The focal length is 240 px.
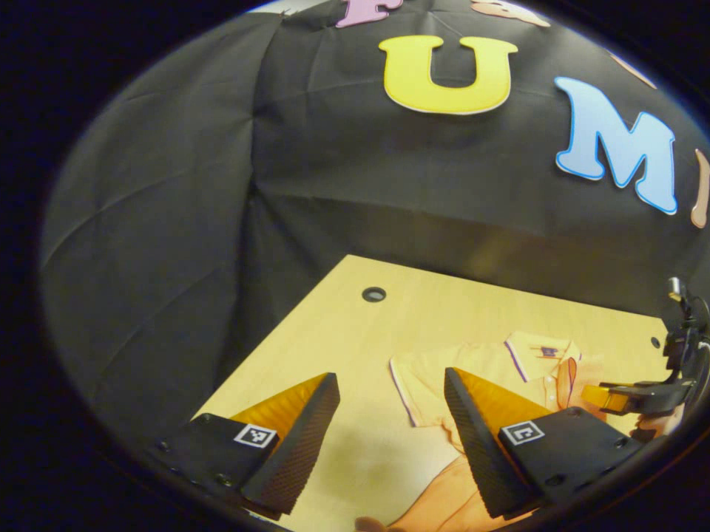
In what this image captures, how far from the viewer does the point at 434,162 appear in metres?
0.503

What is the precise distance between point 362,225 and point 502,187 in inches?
15.94

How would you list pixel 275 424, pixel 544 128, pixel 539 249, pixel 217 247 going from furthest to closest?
pixel 217 247, pixel 539 249, pixel 544 128, pixel 275 424

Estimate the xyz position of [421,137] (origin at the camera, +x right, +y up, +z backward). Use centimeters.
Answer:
(14.9, 36.2, -48.8)

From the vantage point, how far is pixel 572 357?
31.0 centimetres

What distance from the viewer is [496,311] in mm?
475

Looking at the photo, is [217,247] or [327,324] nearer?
[327,324]

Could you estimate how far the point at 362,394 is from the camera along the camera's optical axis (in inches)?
13.28

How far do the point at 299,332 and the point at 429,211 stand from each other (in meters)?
0.450

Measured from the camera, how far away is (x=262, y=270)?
3.189 ft

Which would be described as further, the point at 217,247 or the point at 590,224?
the point at 217,247

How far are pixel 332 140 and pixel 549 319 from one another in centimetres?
81.1

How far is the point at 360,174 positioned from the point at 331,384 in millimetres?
608

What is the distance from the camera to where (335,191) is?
0.673m

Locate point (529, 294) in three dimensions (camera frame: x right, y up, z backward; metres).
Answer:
(0.472, -0.088, -0.511)

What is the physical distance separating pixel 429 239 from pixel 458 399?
0.550 meters

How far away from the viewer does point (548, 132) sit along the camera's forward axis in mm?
317

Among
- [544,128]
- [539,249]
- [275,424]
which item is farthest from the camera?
[539,249]

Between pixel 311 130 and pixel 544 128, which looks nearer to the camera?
pixel 544 128

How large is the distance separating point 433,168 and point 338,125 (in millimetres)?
317

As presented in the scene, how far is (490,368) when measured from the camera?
0.345 metres

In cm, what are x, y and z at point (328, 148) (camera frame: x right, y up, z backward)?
(-9.3, 39.4, -62.0)

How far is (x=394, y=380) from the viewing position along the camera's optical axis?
35.7 centimetres
